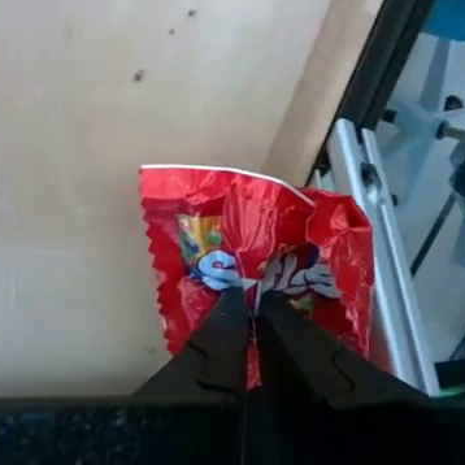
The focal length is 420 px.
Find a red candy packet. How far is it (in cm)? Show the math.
Pixel: (257, 235)
Opposite edges: (154, 259), (372, 262)
Span in the image = √((372 − 154)² + (262 − 259)²) = 218 px
Actual span ≈ 5.5 cm
Depth = focal length × actual span ÷ span in the image = 420 × 5.5 ÷ 218 = 10.6 cm
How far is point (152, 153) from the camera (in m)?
0.106
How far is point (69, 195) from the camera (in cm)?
10.1
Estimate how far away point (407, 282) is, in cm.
12.5
